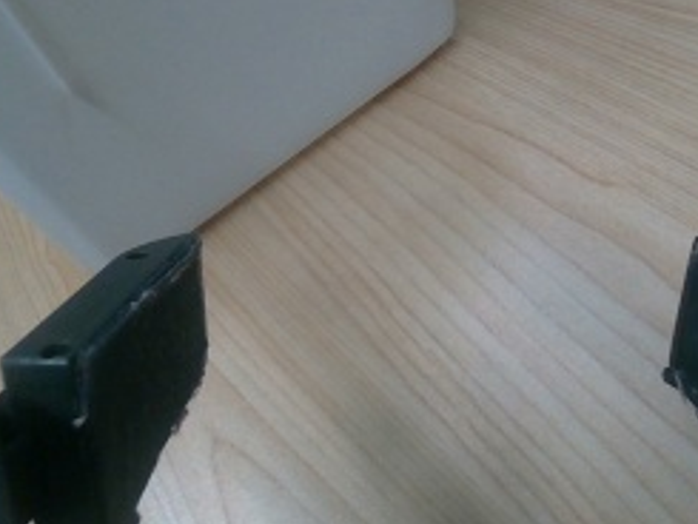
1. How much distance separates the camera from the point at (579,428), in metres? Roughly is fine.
0.14m
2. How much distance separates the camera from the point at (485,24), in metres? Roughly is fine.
0.23m
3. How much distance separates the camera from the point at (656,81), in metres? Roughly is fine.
0.19m
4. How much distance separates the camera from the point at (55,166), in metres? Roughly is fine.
0.16m
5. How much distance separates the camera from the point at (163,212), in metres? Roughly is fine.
0.18m
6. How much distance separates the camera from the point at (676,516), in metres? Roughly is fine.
0.12m
